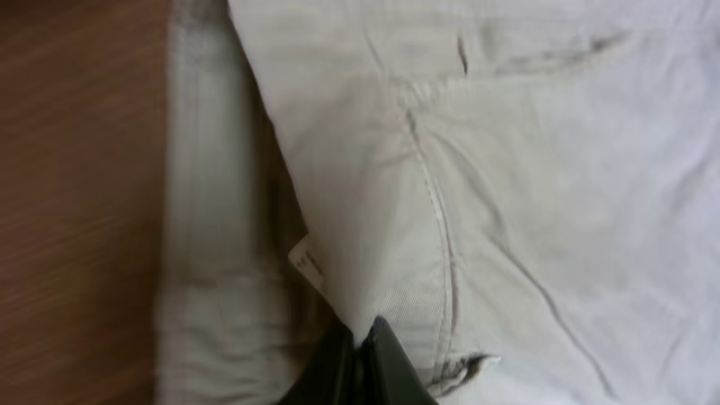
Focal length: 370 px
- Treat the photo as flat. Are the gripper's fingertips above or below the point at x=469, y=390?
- Above
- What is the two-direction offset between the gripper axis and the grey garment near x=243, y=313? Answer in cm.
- 4.4 cm left and 2.6 cm down
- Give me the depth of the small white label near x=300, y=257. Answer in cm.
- 14.1 cm
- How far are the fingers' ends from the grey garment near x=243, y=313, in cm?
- 6.2 cm
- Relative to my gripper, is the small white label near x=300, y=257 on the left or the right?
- Left
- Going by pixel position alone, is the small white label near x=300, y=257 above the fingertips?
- Yes
